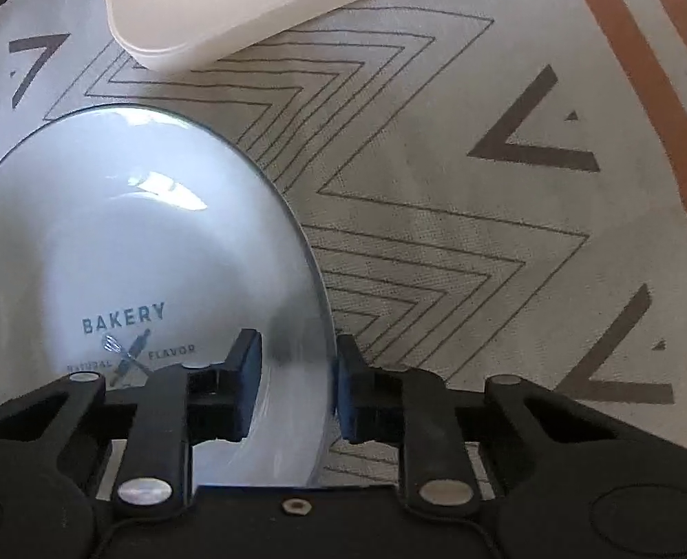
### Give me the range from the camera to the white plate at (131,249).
177 millimeters

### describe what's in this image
A black two-finger gripper is over a glossy white plate with bakery lettering, on a light cloth with geometric patterns, with part of a pale rounded object at the top edge.

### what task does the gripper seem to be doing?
It looks like it's gripping or about to grip the plate by its rim.

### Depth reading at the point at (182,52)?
163 millimeters

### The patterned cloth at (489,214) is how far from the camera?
160 millimeters

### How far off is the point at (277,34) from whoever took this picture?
176 millimeters

